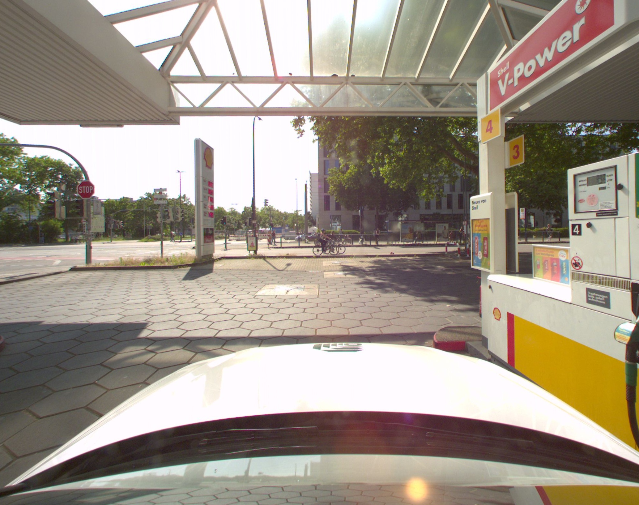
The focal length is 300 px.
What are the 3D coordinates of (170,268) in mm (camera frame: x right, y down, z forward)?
(-5973, 612, 12471)

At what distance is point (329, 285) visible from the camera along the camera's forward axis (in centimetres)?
865

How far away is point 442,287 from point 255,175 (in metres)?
15.2

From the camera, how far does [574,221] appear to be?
1.98 meters

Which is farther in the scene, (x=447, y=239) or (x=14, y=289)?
(x=447, y=239)

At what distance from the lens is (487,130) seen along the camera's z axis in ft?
10.4

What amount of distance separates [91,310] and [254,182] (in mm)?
14728

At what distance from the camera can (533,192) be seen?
158 ft

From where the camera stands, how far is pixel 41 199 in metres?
57.3

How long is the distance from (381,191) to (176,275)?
45.5 metres

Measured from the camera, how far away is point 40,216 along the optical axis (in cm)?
5177

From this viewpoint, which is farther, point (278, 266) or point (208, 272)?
point (278, 266)

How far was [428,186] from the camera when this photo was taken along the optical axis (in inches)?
1005

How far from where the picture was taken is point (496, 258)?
3.44 meters

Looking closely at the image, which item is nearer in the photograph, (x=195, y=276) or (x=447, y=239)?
(x=195, y=276)

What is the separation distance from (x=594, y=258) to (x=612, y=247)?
5.8 inches

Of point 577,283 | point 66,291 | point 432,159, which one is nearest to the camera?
point 577,283

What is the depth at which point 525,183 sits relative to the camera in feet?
160

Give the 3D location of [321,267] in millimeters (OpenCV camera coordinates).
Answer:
(93, 606, 12923)

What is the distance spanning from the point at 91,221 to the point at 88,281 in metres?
65.8

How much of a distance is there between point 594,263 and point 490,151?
6.50 feet

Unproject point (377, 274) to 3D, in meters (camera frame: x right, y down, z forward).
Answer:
(2.08, 0.75, 10.67)

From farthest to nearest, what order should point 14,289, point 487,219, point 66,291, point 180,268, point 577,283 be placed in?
1. point 180,268
2. point 14,289
3. point 66,291
4. point 487,219
5. point 577,283
